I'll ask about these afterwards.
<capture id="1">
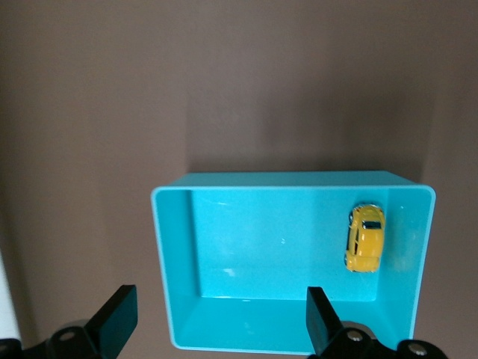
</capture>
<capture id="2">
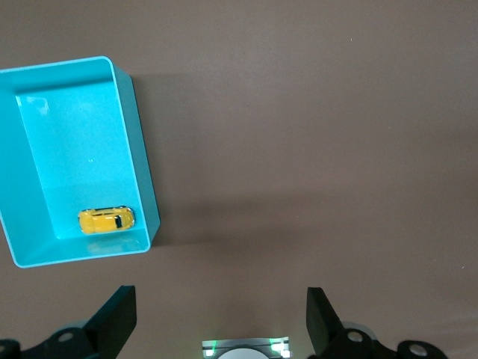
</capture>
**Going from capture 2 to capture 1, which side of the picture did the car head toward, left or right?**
right

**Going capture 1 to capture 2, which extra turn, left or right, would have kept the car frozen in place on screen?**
left

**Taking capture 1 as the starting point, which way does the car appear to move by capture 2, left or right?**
left

